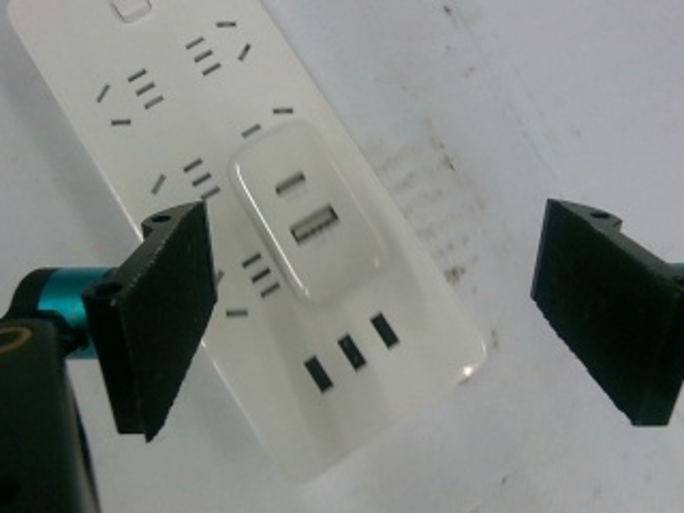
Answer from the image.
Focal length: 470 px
**Does the spot at pixel 563,449 or the spot at pixel 242,362 sit farther from the camera?**
The spot at pixel 563,449, I'd say.

**Can you tell if the spot at pixel 167,35 is more than 7.3 cm away from the camera? True or false?**
True.

**From this vantage point, how far off is the spot at pixel 142,201? Report lengths in centimeters.**
The depth is 16.8 cm.

**Is the spot at pixel 221,349 less than 11 cm away from where the picture was taken? True or false?**
False.

**Depth of the spot at pixel 381,135 from the viewer? Report lengths in centimeters.**
20.7 cm, roughly.

**depth from camera for the spot at pixel 35,22
Report lengths in centimeters.**
Maybe 17.7 cm.

